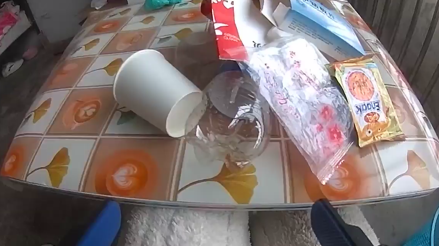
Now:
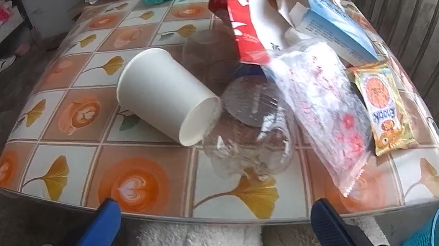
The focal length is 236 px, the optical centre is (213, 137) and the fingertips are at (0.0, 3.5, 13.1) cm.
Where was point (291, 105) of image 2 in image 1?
[266, 97]
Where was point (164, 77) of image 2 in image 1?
[153, 75]
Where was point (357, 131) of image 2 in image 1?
[337, 122]
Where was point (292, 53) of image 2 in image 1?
[269, 49]
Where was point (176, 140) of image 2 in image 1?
[165, 132]
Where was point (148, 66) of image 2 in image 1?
[140, 66]
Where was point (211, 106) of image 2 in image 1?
[196, 100]
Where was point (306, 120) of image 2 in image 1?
[281, 110]
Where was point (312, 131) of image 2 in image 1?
[287, 121]
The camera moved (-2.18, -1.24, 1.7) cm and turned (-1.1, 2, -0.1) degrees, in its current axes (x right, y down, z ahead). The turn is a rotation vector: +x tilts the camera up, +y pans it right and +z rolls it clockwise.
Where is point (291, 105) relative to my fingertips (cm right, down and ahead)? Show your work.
Match in image 1: (266, 97)
Lens distortion: too large to triangulate
Estimated depth ≈ 17.6 cm
Right of the camera ≈ 6.1 cm
Down from the camera ≈ -2.5 cm
From the fingertips = (right, down, depth) − fingertips = (6.1, -2.5, 17.6) − (0.0, 3.5, 13.1) = (6.1, -6.0, 4.5) cm
If I closed now, would that point be between the fingertips? no
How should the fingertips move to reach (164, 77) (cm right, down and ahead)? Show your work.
Match in image 1: (153, 75)
Lens distortion: small
With the camera's turn undone = (153, 75) rotated by (1.1, -2, 0.1) degrees = (144, 69)
Parallax in x = 144 − 164 = -20 px
Pixels from centre = 144 − 213 = -69 px
Depth = (focal length × move right − pixels from centre × move ahead) ÷ parallax = (236 × (-2.18) − (-69) × 1.7) ÷ (-20) = (-514.48 − (-117.3)) ÷ (-20) = -397.18 ÷ (-20) = 19.9 cm
Right of the camera ≈ -4.3 cm
Down from the camera ≈ -5.3 cm
From the fingertips = (right, down, depth) − fingertips = (-4.3, -5.3, 19.9) − (0.0, 3.5, 13.1) = (-4.3, -8.8, 6.8) cm
If I closed now, would that point be between the fingertips? no
